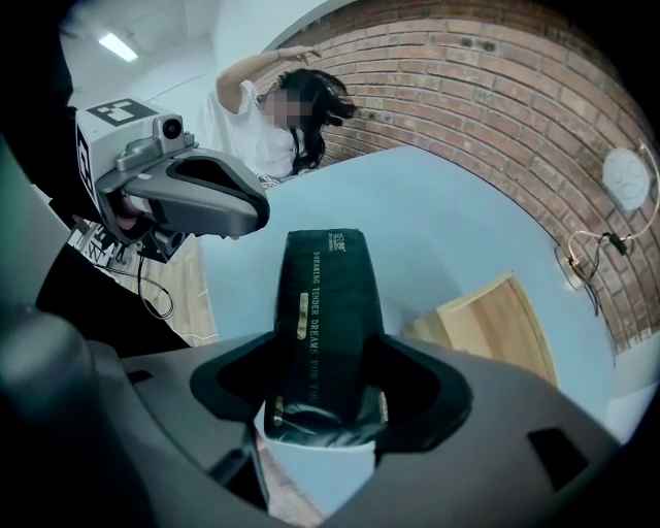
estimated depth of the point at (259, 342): 0.086 meters
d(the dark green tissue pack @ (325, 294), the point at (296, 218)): 0.216 meters
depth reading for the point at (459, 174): 0.382 meters
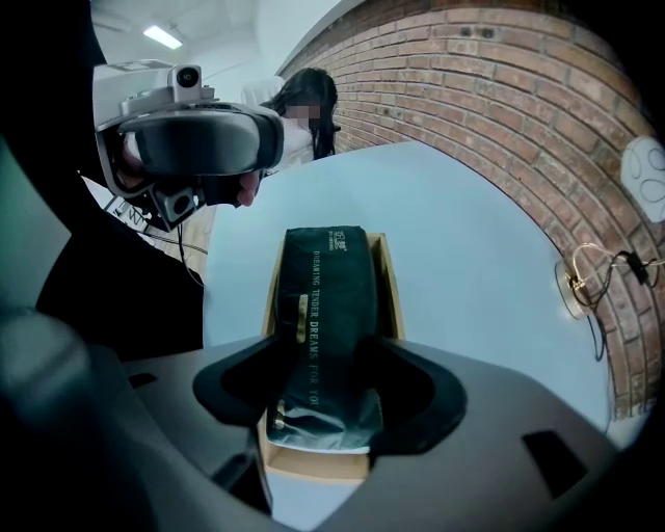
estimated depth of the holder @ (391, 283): 0.133 meters
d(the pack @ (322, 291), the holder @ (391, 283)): 0.064 meters
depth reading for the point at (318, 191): 0.367 meters
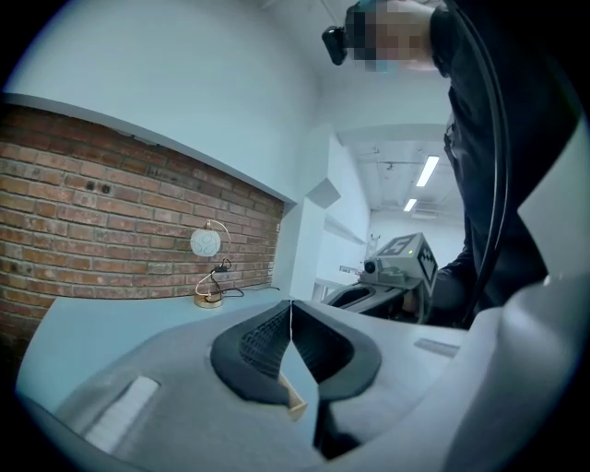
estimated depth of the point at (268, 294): 0.862 meters
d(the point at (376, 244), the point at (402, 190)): 1.921 meters
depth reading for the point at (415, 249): 0.133 meters
